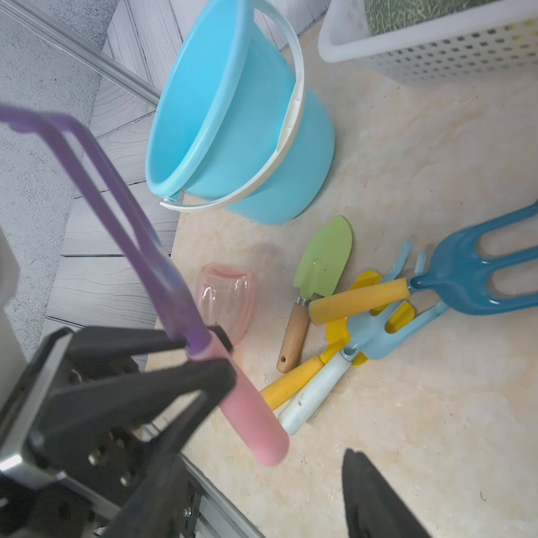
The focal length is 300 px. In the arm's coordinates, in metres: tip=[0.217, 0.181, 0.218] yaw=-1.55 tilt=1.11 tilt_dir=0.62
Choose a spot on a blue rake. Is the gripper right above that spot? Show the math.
Blue rake: at (461, 275)
Where the gripper would land: (475, 434)
Error right in the image ~ 0.017 m (measured in the arm's xy plane; from this camera angle, the point appears left of the landing spot)
Error up in the image ~ 0.108 m
Image right, in the arm's axes = (cos(yaw), sin(yaw)) = (cos(-1.55), sin(-1.55)) = (0.021, -1.000)
Image up, in the arm's axes = (-sin(yaw), cos(yaw)) = (1.000, 0.021)
Move = error right * image right + error up * image up = 0.017 * (0.021, -1.000) + 0.108 * (1.000, 0.021) = (0.108, -0.015) m
Target = tip + move = (0.217, 0.181) + (0.108, -0.015) = (0.325, 0.166) m
Distance to move = sqrt(0.108**2 + (-0.015)**2) = 0.109 m
Lined up (within 0.02 m)? 0.109 >= 0.02, so no
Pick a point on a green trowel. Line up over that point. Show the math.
Green trowel: at (325, 261)
Where the gripper would land: (475, 434)
Error right in the image ~ -0.114 m
Error up in the image ~ 0.165 m
Image right, in the arm's axes = (cos(yaw), sin(yaw)) = (cos(-1.55), sin(-1.55)) = (0.021, -1.000)
Image up, in the arm's axes = (-sin(yaw), cos(yaw)) = (1.000, 0.021)
Move = error right * image right + error up * image up = -0.114 * (0.021, -1.000) + 0.165 * (1.000, 0.021) = (0.163, 0.117) m
Target = tip + move = (0.217, 0.181) + (0.163, 0.117) = (0.380, 0.298) m
Distance to move = sqrt(0.163**2 + 0.117**2) = 0.201 m
Lined up already (within 0.02 m)? 0.201 >= 0.02, so no
